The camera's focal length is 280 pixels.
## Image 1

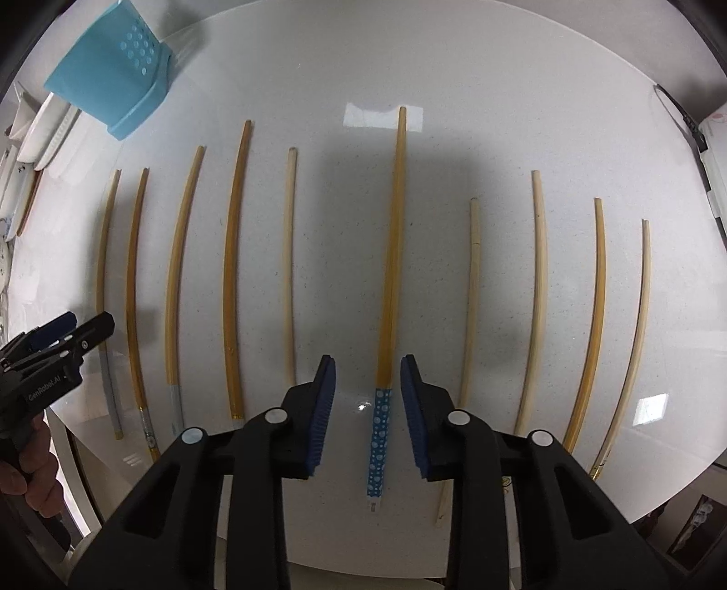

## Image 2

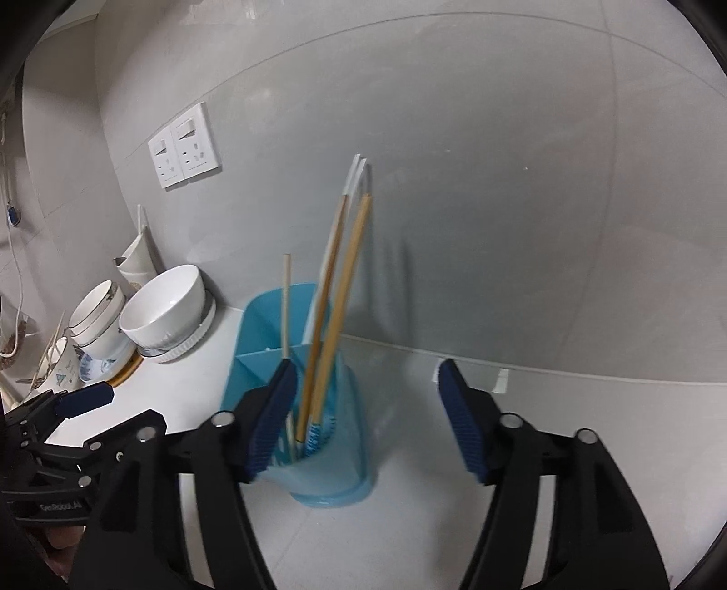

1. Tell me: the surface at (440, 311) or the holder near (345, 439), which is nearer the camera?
holder near (345, 439)
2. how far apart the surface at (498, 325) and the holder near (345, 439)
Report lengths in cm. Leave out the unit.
18.8
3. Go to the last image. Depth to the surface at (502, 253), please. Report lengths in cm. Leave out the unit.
21.1
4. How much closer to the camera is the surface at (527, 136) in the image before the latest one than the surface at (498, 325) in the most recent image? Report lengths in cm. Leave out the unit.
12.3
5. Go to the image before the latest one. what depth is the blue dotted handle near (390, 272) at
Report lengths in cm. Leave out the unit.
13.3
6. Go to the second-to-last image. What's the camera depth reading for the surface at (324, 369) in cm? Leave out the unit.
10.3
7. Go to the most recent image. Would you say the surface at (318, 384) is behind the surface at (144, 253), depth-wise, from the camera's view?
no
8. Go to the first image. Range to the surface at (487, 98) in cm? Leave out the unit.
13.8
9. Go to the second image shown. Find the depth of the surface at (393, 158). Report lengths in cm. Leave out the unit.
19.9
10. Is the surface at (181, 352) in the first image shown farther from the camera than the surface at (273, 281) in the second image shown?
no
